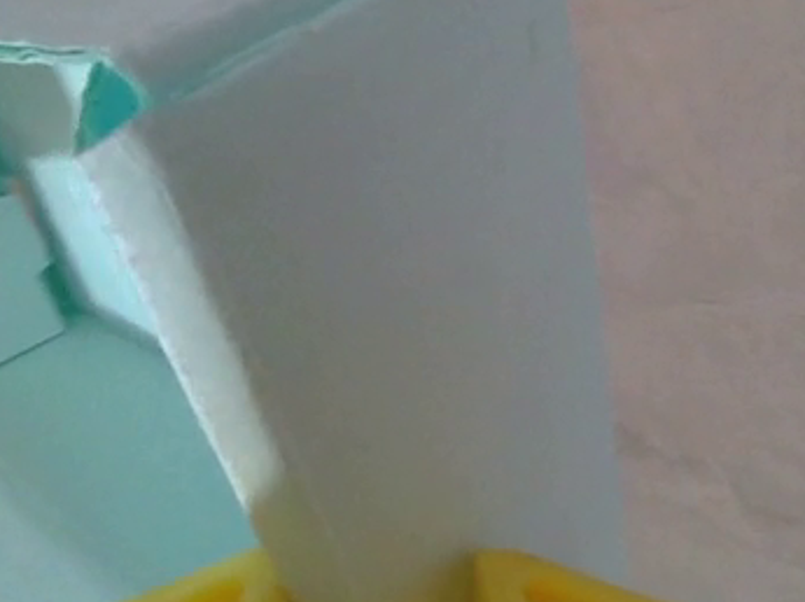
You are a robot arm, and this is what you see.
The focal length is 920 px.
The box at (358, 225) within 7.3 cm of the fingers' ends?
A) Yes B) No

A

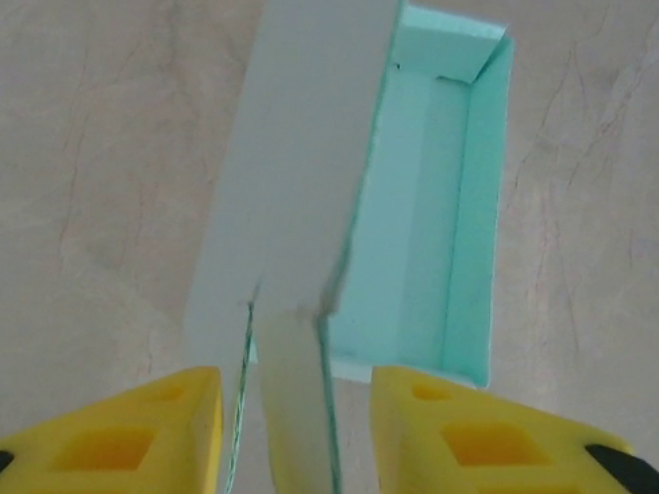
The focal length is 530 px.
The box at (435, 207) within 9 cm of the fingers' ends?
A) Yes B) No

B

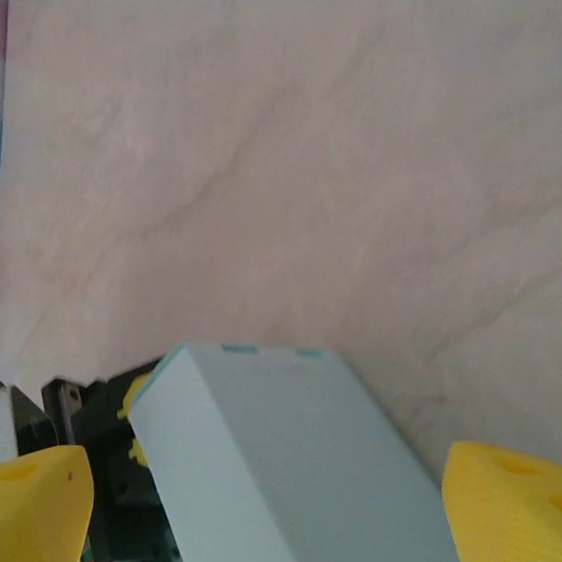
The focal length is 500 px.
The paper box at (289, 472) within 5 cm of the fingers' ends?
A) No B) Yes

A

